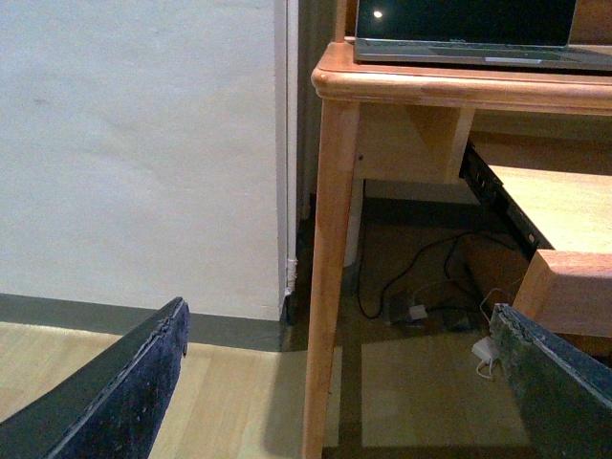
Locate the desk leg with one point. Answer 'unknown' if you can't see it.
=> (325, 269)
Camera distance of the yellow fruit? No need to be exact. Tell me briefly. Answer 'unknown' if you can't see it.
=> unknown
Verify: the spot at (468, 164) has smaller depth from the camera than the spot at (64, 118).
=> Yes
